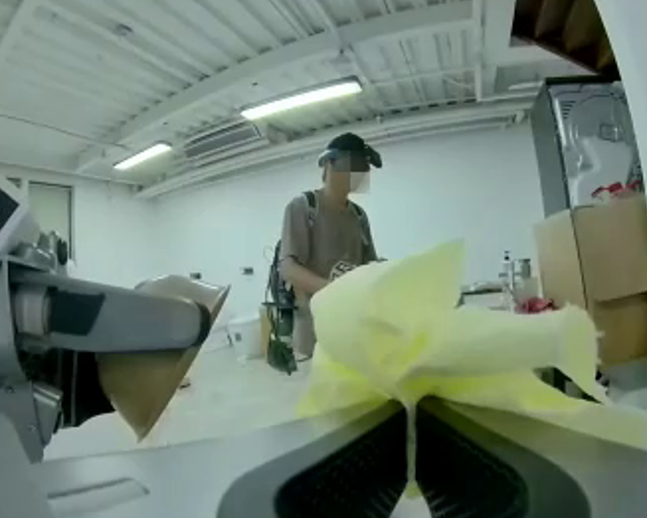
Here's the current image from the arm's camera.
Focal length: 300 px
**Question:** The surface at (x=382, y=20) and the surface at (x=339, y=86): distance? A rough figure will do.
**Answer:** 2 ft.

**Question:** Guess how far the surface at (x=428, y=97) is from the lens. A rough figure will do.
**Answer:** 10 ft.

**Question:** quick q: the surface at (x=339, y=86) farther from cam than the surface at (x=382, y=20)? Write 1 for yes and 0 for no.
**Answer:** 1

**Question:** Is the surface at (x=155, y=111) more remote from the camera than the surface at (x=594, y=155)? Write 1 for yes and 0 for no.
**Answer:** 1

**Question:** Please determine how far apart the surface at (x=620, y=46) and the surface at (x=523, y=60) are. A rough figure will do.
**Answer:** 6 ft.

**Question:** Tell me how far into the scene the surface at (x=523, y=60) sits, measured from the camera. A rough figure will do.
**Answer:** 6 ft.

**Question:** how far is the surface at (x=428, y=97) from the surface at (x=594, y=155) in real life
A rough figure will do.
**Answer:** 8 ft.

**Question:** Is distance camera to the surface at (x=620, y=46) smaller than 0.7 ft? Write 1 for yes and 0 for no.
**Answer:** 0

